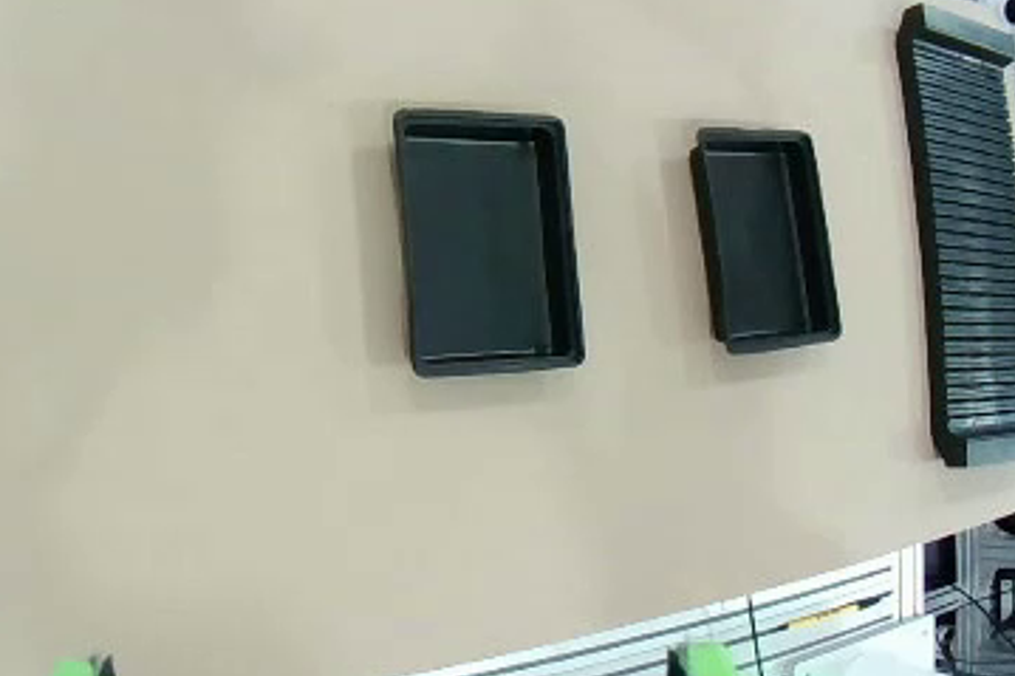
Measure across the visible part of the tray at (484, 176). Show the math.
Real size ≈ 12.8 cm
Edges: (404, 245), (571, 233)
Apparent size = √((571 − 404)² + (245 − 233)²) = 167 px
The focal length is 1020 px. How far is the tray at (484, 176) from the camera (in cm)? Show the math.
Depth = focal length × real size / apparent size = 1020 × 12.8 / 167 = 78.2 cm
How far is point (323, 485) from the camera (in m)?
0.692
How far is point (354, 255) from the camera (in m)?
0.710
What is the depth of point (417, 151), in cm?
73.4
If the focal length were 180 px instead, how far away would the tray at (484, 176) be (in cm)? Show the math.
Depth = focal length × real size / apparent size = 180 × 12.8 / 167 = 13.8 cm
